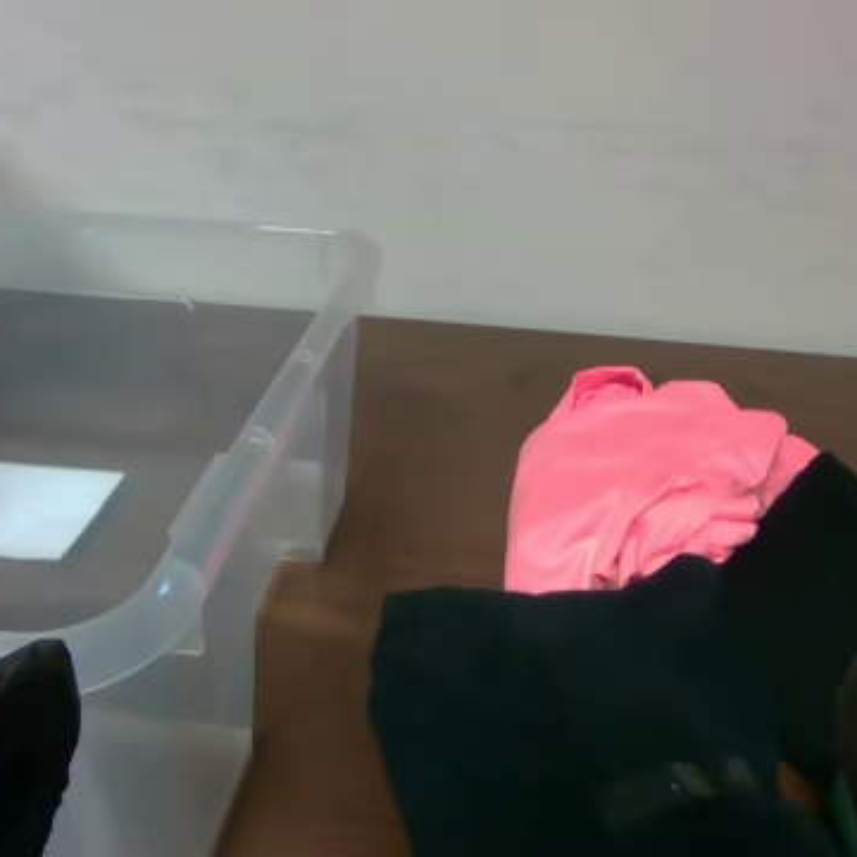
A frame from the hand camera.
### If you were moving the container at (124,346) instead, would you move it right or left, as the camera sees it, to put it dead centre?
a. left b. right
b.

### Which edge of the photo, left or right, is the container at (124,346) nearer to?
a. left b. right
a.

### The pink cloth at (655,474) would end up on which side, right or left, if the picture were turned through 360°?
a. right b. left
a.

